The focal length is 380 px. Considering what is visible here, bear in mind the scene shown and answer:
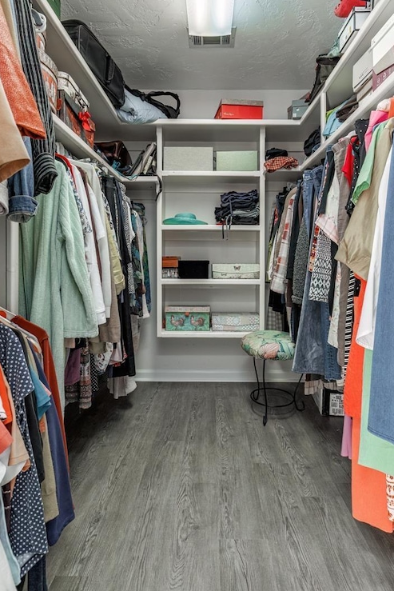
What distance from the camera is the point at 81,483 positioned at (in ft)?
6.16

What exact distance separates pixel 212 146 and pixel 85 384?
2288 millimetres

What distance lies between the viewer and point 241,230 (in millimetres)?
3146

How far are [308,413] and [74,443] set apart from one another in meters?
1.53

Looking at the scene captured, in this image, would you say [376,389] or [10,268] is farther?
[10,268]

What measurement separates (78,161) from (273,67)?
1887 mm

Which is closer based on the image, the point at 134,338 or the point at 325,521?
the point at 325,521

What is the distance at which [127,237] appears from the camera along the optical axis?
7.68 feet

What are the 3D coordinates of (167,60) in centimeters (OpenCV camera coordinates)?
(-22, -173, 269)

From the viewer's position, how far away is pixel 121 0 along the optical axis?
2039 mm

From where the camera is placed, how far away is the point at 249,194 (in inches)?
117

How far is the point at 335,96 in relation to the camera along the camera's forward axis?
217 centimetres

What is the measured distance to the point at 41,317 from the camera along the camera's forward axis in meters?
1.46

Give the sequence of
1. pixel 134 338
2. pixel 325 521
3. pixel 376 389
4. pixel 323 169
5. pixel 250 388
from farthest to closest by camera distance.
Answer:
pixel 250 388 → pixel 134 338 → pixel 323 169 → pixel 325 521 → pixel 376 389

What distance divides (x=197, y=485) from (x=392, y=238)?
1.46 metres

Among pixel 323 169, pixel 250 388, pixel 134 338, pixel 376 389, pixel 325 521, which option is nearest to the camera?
pixel 376 389

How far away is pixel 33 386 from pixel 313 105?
234 cm

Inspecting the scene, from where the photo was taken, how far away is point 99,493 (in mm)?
1804

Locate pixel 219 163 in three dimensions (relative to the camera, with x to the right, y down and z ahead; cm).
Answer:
(18, -105, 296)

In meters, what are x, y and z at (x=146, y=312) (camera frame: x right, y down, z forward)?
(-0.37, 0.12, 2.89)

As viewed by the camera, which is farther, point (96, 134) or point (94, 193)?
point (96, 134)

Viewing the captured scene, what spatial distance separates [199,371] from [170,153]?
6.15 ft

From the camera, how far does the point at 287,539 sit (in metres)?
1.49
